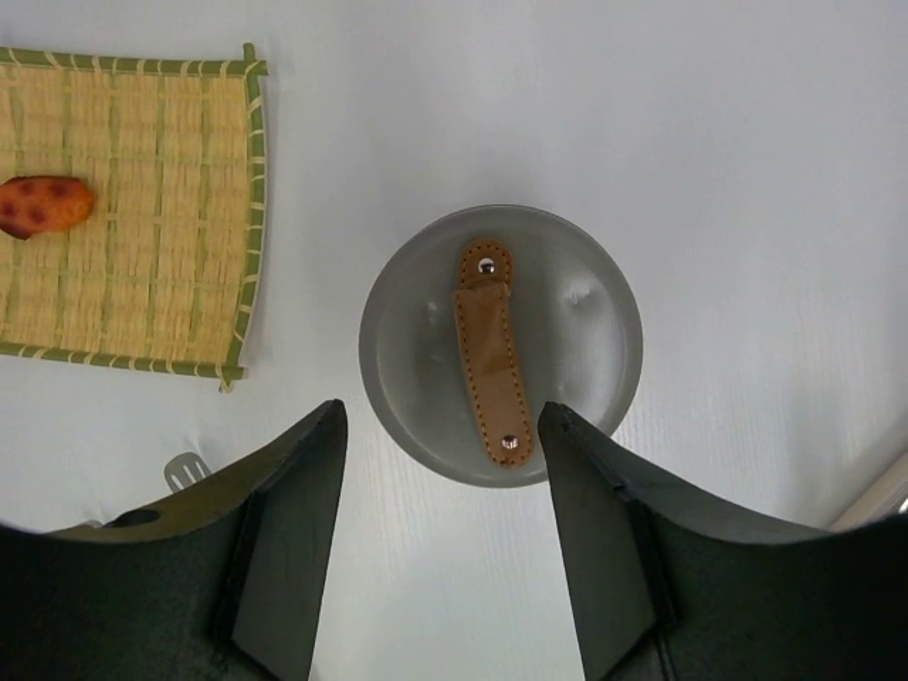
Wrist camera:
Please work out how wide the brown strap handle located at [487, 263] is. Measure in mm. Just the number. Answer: 19
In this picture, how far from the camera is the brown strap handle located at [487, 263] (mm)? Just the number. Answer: 201
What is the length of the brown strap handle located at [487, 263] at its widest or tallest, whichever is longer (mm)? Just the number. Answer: 83
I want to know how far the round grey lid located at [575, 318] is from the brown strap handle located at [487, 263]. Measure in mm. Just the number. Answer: 38
